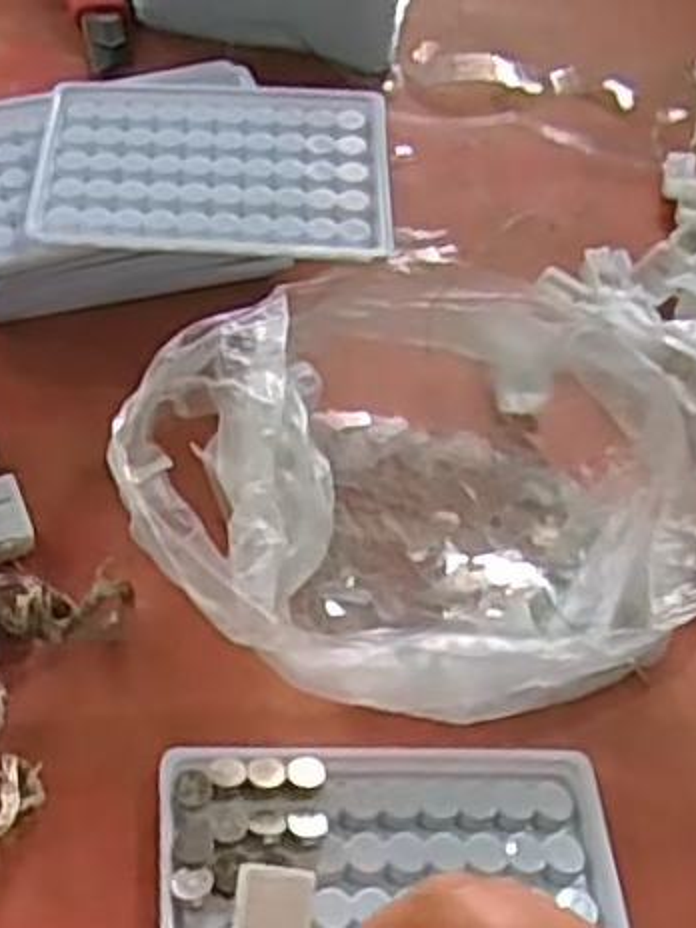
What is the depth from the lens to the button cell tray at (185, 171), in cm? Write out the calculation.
Opposite edges: (38, 161), (390, 178)
Physical size across the line of sight ≈ 13.3 cm
Size in the image = √((390 − 38)² + (178 − 161)²) = 352 px
Focal length ≈ 1240 px
Depth = focal length × physical size ÷ size in the image = 1240 × 13.3 ÷ 352 = 46.9 cm
